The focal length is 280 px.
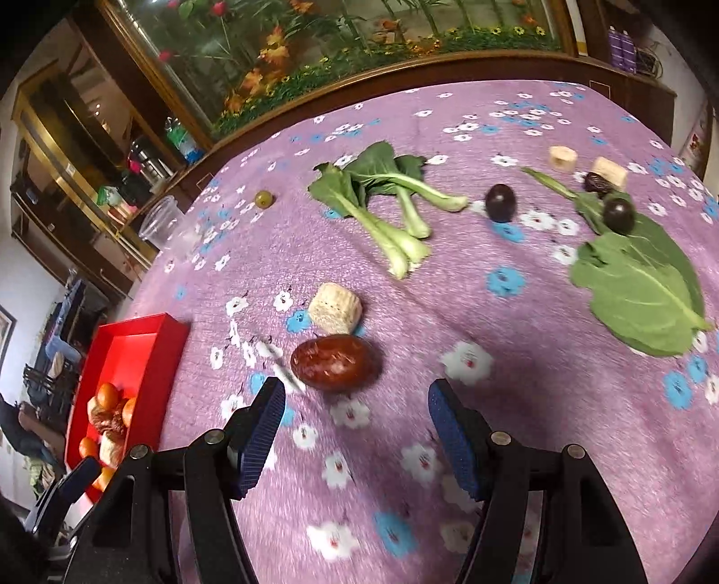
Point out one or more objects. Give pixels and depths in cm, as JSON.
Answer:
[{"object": "red date", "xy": [334, 362], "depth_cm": 13.6}]

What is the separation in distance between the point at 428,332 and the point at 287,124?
1.254 meters

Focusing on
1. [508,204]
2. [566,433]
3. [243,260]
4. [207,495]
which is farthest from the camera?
[243,260]

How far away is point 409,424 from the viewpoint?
0.421 ft

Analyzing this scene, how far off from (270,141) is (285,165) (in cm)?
18.3

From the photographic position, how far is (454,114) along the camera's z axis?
0.291m

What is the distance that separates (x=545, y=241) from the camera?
15.0cm

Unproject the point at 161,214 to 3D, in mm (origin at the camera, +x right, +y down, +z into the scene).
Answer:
(-274, -136, 302)

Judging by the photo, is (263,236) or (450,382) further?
(263,236)

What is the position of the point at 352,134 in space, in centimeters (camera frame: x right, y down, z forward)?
(-0.4, -26.5, 35.6)

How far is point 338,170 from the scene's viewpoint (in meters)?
0.253

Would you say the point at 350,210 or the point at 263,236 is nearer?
the point at 350,210

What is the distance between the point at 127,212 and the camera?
1300 mm

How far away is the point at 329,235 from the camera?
228 millimetres

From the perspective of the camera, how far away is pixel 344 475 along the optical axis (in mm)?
125

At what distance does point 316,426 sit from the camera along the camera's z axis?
0.479 ft

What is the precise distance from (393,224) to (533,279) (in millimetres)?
113

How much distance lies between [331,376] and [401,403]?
0.039 meters
